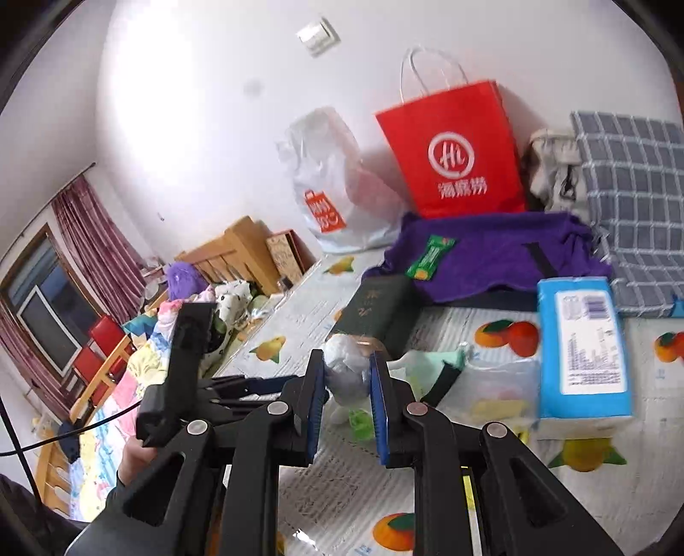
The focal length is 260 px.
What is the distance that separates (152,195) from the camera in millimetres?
1483

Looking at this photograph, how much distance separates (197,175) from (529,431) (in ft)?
4.586

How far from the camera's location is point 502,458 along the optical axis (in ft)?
0.162

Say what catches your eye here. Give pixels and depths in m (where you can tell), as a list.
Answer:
- window [46, 316]
- white wall [192, 107]: 0.734 m
- switch plate [318, 36]

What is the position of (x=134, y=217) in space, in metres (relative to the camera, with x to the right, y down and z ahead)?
(-2.398, -0.835, 2.160)

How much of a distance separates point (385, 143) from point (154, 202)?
6.214 ft

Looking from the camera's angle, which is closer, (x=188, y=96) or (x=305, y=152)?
(x=305, y=152)

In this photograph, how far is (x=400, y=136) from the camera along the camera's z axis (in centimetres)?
42.4

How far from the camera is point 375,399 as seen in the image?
0.089 m

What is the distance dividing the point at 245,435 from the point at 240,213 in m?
1.165

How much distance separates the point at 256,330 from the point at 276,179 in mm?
542

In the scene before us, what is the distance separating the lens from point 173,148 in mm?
975

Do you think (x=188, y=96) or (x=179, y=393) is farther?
(x=188, y=96)

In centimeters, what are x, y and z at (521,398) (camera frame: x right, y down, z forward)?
(17.1, 10.6, 20.3)

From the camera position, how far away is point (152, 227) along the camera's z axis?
6.382 ft

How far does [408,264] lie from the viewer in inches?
18.40

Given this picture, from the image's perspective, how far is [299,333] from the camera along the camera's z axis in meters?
0.465
